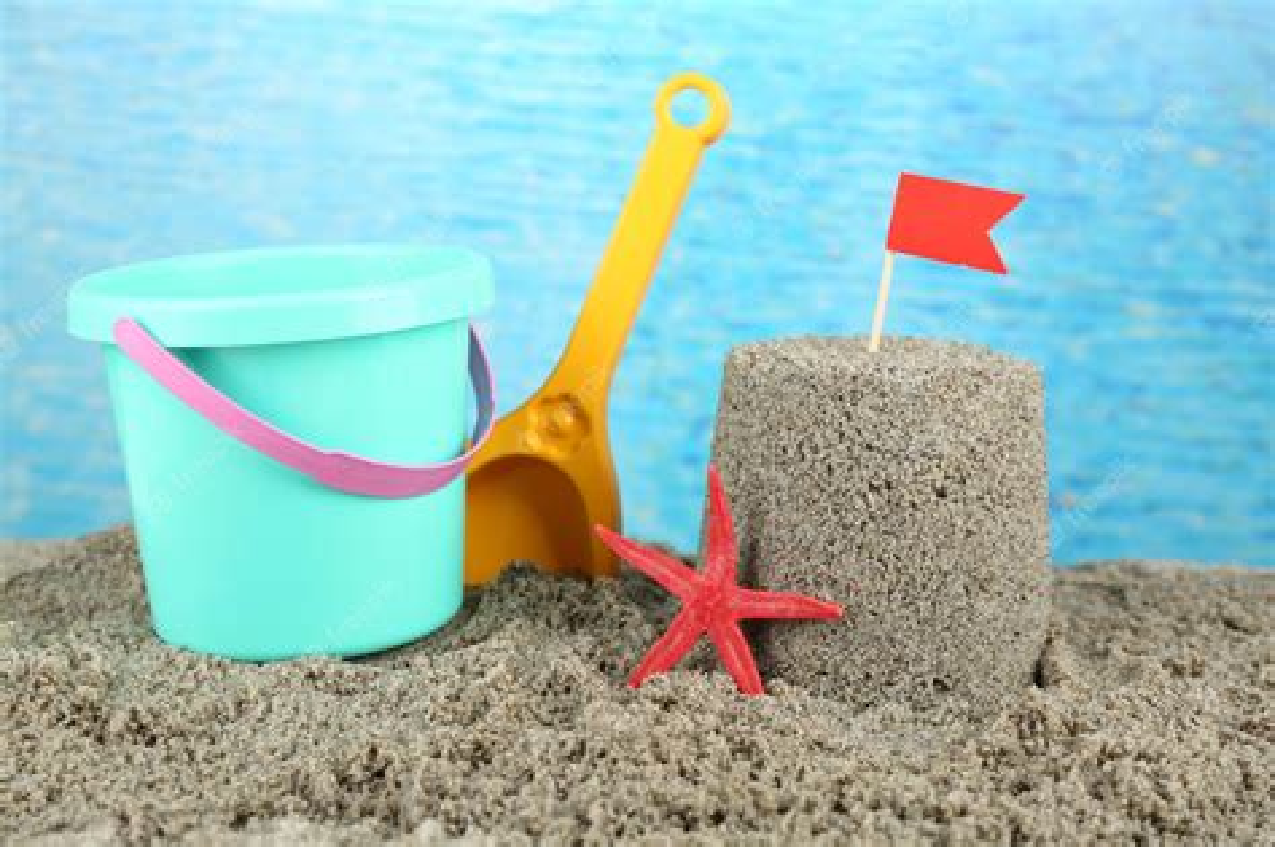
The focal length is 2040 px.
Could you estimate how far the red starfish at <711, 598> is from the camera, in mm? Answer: approximately 576 mm
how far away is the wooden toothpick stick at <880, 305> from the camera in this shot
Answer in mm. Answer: approximately 592 mm
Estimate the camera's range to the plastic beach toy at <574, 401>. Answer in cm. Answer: approximately 67.7 cm
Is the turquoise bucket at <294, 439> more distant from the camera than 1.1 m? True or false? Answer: false
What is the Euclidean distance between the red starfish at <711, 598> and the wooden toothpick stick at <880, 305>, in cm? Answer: approximately 9.9 cm
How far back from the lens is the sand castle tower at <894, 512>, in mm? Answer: approximately 570 mm
